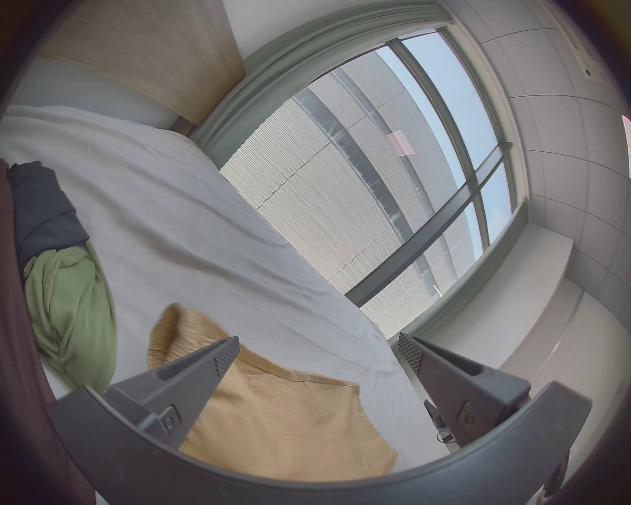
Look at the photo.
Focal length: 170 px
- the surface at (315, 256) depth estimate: 48.9 inches.
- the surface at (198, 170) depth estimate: 21.3 inches.
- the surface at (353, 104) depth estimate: 34.8 inches.
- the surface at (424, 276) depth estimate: 55.1 inches.
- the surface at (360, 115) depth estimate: 36.2 inches.
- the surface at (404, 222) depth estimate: 50.5 inches.
